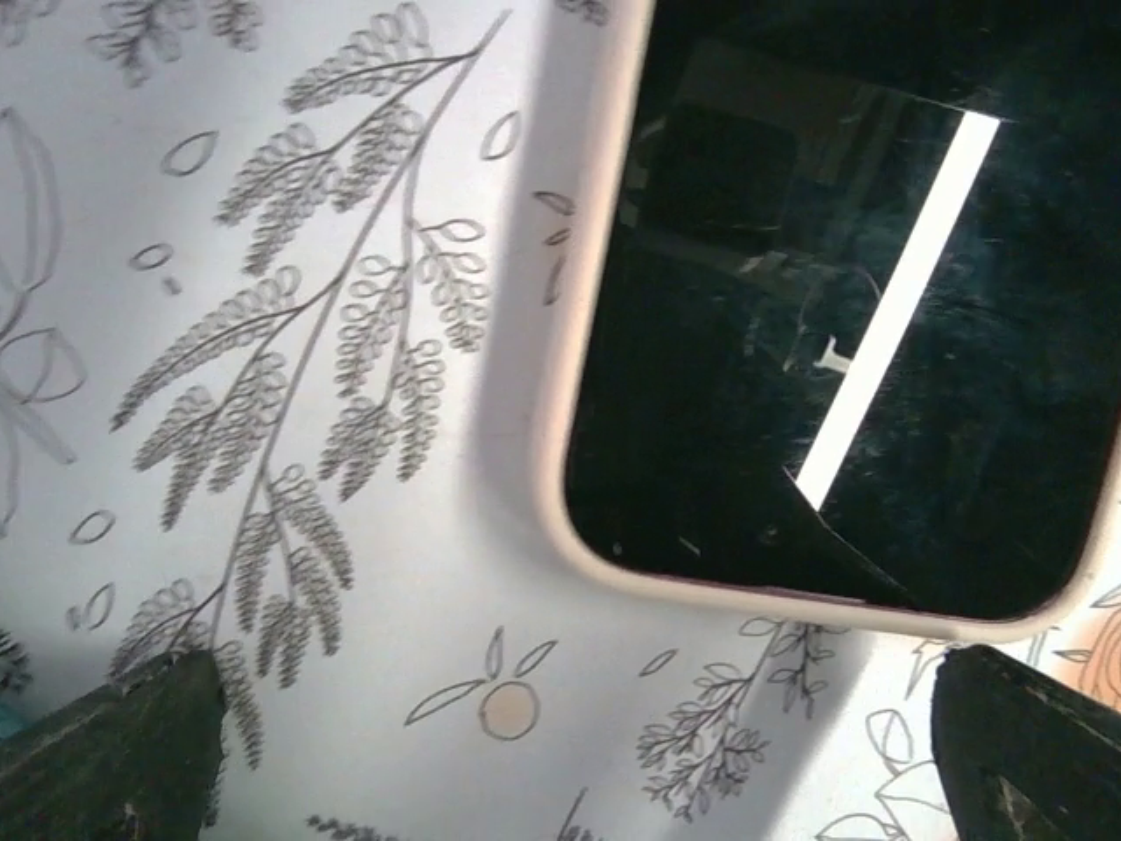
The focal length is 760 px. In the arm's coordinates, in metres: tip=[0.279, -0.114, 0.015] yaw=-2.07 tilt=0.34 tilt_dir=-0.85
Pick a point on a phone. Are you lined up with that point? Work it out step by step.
Phone: pixel (899, 176)
Spot straight below the gripper: (567, 663)
Error right in the image: about 0.041 m
Error up in the image: about 0.063 m
Image right, in the arm's axes = (cos(yaw), sin(yaw)) = (cos(-2.07), sin(-2.07)) = (-0.479, -0.878)
Image up, in the arm's axes = (-sin(yaw), cos(yaw)) = (0.878, -0.479)
Move = error right * image right + error up * image up = 0.041 * (-0.479, -0.878) + 0.063 * (0.878, -0.479) = (0.036, -0.066) m
Target = tip + move = (0.279, -0.114) + (0.036, -0.066) = (0.315, -0.180) m
Length of the move = sqrt(0.036^2 + (-0.066)^2) = 0.075 m
Lined up (within 0.02 m)? 0.075 >= 0.02, so no
